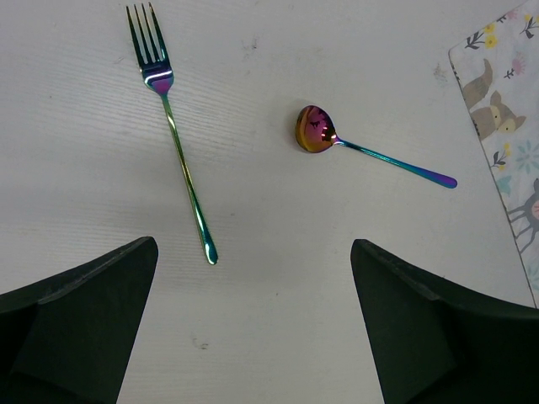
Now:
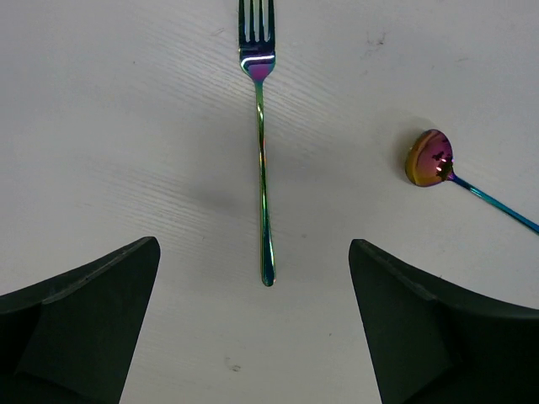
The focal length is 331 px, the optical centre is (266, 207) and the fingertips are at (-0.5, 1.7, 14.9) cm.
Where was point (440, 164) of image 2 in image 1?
[323, 131]
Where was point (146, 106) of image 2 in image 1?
[68, 132]
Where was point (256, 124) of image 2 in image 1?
[170, 130]
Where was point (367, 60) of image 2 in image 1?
[247, 62]
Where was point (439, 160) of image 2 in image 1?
[320, 128]
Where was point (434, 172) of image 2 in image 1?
[320, 138]
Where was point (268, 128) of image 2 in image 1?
[180, 131]
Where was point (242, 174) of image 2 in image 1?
[168, 173]
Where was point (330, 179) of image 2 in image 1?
[242, 163]
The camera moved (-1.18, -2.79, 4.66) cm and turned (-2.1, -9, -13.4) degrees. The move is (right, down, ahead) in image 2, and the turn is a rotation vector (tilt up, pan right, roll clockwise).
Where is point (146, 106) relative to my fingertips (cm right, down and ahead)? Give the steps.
Match in image 1: (68, 132)
Lens distortion: small, but there's too little parallax to triangulate reliably
Estimated depth ~ 21.8 cm
Right of the camera = (x - centre x) * depth / focal length = (146 - 266) * 21.8 / 331 = -7.9 cm
Down from the camera = (y - centre y) * depth / focal length = (106 - 207) * 21.8 / 331 = -6.7 cm
From the fingertips = (right, down, depth) - fingertips = (-7.9, -6.7, 21.8) - (-0.5, 1.7, 14.9) = (-7.4, -8.4, 6.9) cm
Would closing now pinch that exact spot? no
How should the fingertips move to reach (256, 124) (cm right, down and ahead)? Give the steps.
Match in image 1: (170, 130)
Lens distortion: small, but there's too little parallax to triangulate reliably
Estimated depth ~ 22.7 cm
Right of the camera = (x - centre x) * depth / focal length = (256 - 266) * 22.7 / 331 = -0.7 cm
Down from the camera = (y - centre y) * depth / focal length = (124 - 207) * 22.7 / 331 = -5.7 cm
From the fingertips = (right, down, depth) - fingertips = (-0.7, -5.7, 22.7) - (-0.5, 1.7, 14.9) = (-0.2, -7.4, 7.8) cm
Would closing now pinch that exact spot? no
